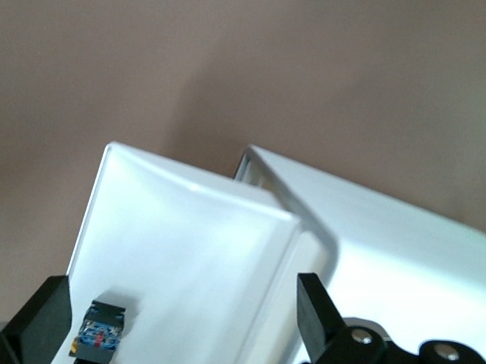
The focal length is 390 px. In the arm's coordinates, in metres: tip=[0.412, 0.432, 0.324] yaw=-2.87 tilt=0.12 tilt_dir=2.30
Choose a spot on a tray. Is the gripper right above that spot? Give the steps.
Tray: pixel (187, 238)
Where the gripper would land: (183, 184)
Offset right in the image ≈ 0.001 m
Offset up in the image ≈ -0.070 m
Image right, in the arm's axes = (cos(yaw), sin(yaw)) = (cos(-2.87), sin(-2.87)) = (-0.963, -0.268)
Image up, in the arm's axes = (-sin(yaw), cos(yaw)) = (0.268, -0.963)
Move = offset right × image right + offset up × image up = 0.001 × (-0.963, -0.268) + (-0.070) × (0.268, -0.963) = (-0.020, 0.067) m
Target = tip + move = (0.412, 0.432) + (-0.020, 0.067) = (0.392, 0.499) m
Length of the move = √((-0.020)² + 0.067²) = 0.070 m
Lined up (within 0.02 m)? 0.070 ≥ 0.02, so no
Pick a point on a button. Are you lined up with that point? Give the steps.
Button: pixel (99, 334)
Where the gripper would land: (183, 184)
Offset right in the image ≈ -0.077 m
Offset up in the image ≈ -0.143 m
Image right, in the arm's axes = (cos(yaw), sin(yaw)) = (cos(-2.87), sin(-2.87)) = (-0.963, -0.268)
Image up, in the arm's axes = (-sin(yaw), cos(yaw)) = (0.268, -0.963)
Move = offset right × image right + offset up × image up = -0.077 × (-0.963, -0.268) + (-0.143) × (0.268, -0.963) = (0.036, 0.158) m
Target = tip + move = (0.412, 0.432) + (0.036, 0.158) = (0.448, 0.590) m
Length of the move = √(0.036² + 0.158²) = 0.162 m
Lined up (within 0.02 m)? 0.162 ≥ 0.02, so no
